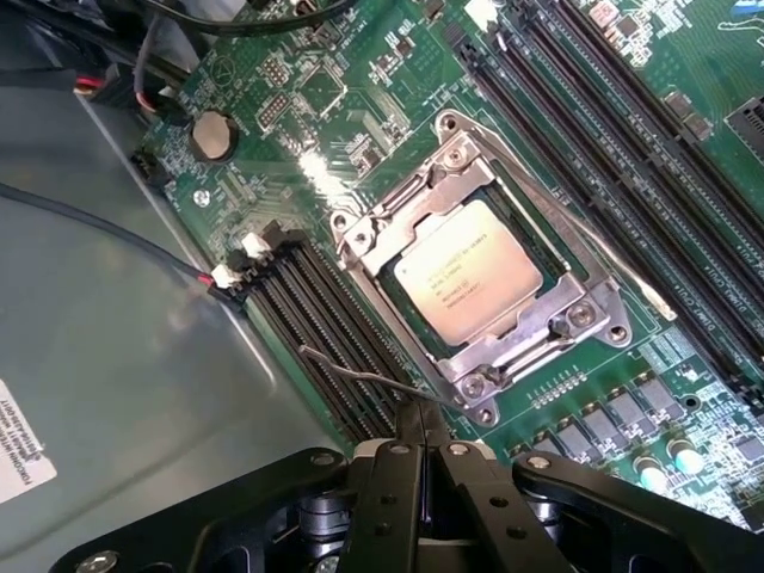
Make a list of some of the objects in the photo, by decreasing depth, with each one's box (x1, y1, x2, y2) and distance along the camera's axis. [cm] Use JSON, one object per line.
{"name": "black cable", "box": [0, 0, 189, 88], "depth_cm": 22.0}
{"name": "black RAM slot", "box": [246, 226, 411, 442], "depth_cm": 19.9}
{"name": "green motherboard", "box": [141, 0, 764, 530], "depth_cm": 18.6}
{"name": "black cable", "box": [134, 14, 161, 112], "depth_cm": 17.9}
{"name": "silver CPU processor", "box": [331, 110, 631, 426], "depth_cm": 16.8}
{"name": "black cable", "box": [0, 67, 78, 92], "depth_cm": 16.7}
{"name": "black cable", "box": [137, 0, 359, 37], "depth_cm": 16.4}
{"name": "metal CPU socket bracket", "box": [331, 110, 631, 426], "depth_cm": 16.4}
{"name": "black RAM slot", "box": [445, 25, 756, 403], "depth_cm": 15.5}
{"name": "black RAM slot", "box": [497, 42, 764, 364], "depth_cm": 14.9}
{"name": "black RAM slot", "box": [526, 19, 764, 315], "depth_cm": 14.5}
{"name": "black RAM slot", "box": [542, 0, 764, 258], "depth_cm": 14.2}

